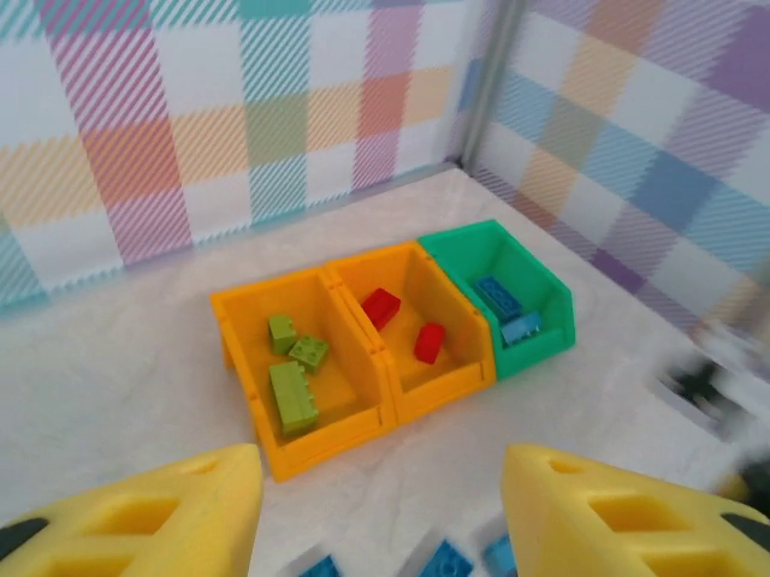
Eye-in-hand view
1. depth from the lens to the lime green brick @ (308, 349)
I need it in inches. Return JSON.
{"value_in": 19.4}
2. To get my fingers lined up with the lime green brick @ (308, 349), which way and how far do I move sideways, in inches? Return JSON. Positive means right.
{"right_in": -2.8}
